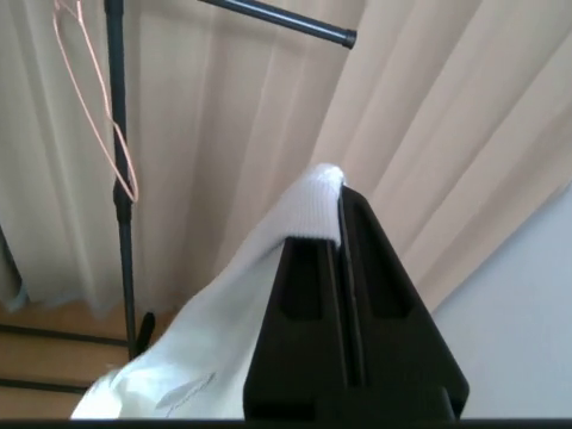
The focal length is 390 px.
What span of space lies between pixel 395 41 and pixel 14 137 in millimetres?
855

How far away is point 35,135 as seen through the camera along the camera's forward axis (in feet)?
3.038

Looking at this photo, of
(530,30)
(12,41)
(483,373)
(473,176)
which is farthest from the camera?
(483,373)

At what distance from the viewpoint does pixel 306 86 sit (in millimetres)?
777

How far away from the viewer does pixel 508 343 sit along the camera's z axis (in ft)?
3.256

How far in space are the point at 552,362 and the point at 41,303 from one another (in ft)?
4.993

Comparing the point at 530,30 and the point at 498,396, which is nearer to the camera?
the point at 530,30

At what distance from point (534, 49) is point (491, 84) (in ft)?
0.284

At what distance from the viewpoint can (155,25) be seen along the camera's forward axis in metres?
0.681

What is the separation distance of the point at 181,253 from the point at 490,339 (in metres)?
0.951

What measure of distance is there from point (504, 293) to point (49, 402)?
134.4 cm

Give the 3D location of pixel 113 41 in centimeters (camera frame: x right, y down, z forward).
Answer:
(-22.4, -22.6, 51.2)

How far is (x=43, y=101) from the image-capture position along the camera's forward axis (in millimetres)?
799

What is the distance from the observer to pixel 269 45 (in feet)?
2.275

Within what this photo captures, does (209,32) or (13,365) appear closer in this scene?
(209,32)

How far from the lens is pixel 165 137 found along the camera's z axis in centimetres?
88.6

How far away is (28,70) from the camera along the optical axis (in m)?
0.819

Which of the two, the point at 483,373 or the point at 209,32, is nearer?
the point at 209,32

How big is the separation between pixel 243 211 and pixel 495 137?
2.052ft

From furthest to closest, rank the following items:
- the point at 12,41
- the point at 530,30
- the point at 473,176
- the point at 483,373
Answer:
the point at 483,373 > the point at 473,176 > the point at 12,41 > the point at 530,30

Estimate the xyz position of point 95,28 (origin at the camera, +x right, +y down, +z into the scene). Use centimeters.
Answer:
(-34.4, -33.8, 71.3)

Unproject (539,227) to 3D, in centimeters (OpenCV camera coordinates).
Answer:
(64.0, 3.2, 95.7)

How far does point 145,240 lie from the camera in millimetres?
1110
